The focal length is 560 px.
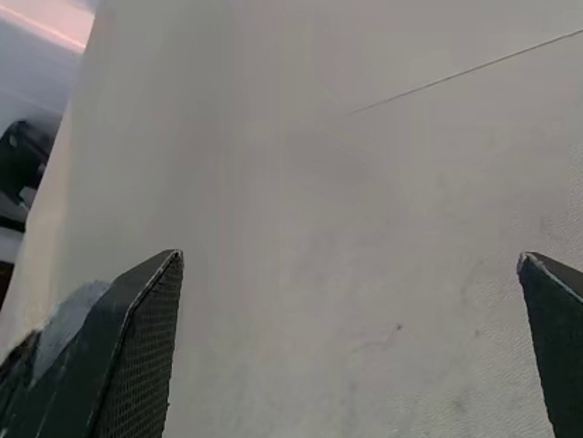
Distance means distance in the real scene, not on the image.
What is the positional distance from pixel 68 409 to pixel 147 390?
1.5cm

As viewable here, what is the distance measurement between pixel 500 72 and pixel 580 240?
7.0cm

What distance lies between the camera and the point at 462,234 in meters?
0.19

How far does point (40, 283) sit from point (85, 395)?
0.55m

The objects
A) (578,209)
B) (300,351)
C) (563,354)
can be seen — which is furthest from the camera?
(300,351)

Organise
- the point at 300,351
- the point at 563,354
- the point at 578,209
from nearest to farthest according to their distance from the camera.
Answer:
1. the point at 563,354
2. the point at 578,209
3. the point at 300,351

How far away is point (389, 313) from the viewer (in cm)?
20.3

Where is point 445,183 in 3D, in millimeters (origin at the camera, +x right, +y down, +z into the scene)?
(55, -13, 199)

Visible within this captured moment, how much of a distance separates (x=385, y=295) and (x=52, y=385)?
0.493 ft

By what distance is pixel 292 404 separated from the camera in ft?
0.74

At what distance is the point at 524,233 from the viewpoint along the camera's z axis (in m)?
0.17

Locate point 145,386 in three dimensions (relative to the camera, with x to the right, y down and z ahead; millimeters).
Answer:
(-21, 24, 81)

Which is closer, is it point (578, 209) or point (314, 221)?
point (578, 209)

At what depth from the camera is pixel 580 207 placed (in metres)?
0.16

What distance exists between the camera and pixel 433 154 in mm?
208

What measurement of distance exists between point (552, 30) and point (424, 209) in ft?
0.24

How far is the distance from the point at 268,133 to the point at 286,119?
1.6 centimetres

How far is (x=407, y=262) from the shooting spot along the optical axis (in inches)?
7.99

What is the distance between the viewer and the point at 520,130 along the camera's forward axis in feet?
0.60

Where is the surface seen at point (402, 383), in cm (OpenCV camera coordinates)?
(3.7, 5.5, 18.9)

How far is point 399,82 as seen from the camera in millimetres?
235

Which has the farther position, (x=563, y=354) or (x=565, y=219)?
(x=565, y=219)
